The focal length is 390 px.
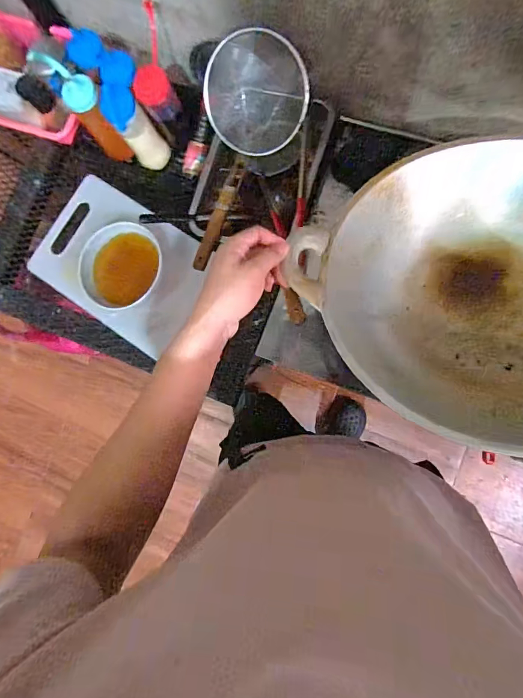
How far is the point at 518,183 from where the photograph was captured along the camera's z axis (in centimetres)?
45.9

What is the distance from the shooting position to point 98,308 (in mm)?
784

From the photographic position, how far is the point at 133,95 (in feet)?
2.204

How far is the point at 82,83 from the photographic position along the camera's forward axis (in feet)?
2.145

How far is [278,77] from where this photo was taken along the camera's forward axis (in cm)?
72.9

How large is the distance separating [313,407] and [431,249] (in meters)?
0.971

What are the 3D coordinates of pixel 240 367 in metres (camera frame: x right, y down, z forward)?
(-0.043, 0.037, 0.771)

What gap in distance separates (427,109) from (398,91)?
0.056 m

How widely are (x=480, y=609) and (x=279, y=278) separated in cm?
33.4

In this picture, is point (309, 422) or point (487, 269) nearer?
point (487, 269)

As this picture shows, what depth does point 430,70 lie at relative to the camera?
22.74 inches

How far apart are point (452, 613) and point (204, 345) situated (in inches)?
11.38

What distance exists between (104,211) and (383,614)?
847 mm

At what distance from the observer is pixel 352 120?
68.4 centimetres

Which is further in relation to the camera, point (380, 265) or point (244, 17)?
point (244, 17)

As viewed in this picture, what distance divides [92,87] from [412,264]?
0.619m

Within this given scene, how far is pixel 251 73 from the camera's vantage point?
2.376 ft

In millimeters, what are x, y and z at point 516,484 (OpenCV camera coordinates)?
(876, 462, 1340)

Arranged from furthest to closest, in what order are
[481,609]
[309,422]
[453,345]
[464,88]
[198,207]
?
1. [309,422]
2. [198,207]
3. [464,88]
4. [453,345]
5. [481,609]

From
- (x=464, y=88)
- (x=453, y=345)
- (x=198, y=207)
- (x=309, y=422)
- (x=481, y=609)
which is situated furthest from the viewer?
(x=309, y=422)

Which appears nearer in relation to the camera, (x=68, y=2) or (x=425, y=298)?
(x=425, y=298)

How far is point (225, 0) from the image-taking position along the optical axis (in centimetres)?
62.7

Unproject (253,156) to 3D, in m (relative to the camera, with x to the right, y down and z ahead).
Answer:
(-0.015, -0.369, 0.742)
